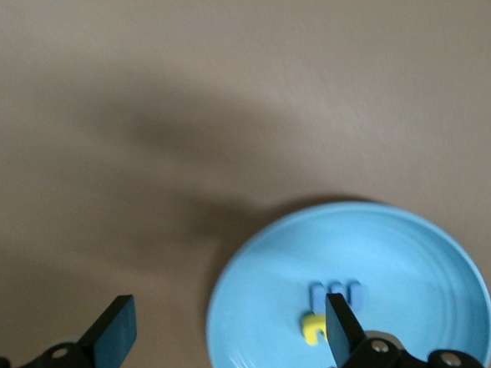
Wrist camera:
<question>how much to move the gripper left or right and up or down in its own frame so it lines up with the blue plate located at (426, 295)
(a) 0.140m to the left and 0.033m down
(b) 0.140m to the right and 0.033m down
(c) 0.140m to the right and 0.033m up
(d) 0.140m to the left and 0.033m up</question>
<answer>b</answer>
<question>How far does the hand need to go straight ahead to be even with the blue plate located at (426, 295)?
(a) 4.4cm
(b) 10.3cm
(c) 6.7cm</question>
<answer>c</answer>
